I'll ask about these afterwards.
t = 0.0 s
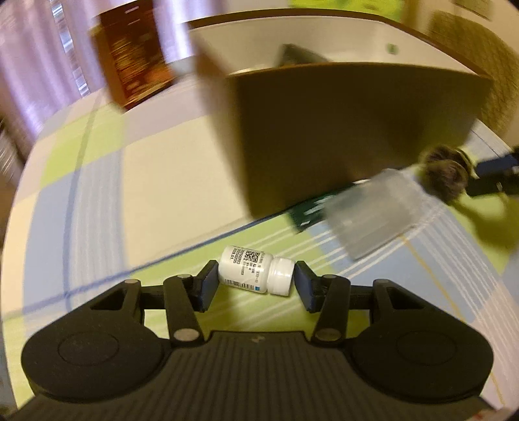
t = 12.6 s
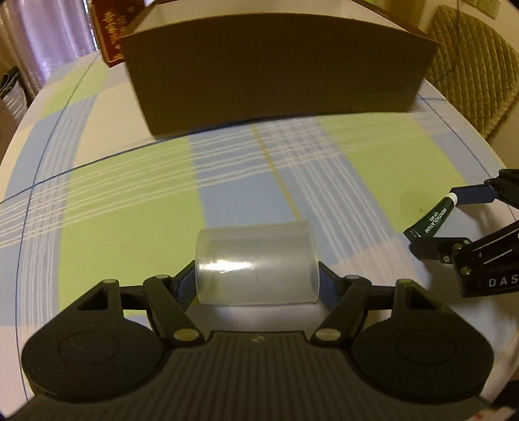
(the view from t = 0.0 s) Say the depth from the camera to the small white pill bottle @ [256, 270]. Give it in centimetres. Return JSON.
{"result_cm": 14.3}
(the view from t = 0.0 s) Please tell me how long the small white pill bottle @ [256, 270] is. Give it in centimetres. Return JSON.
{"result_cm": 4.6}
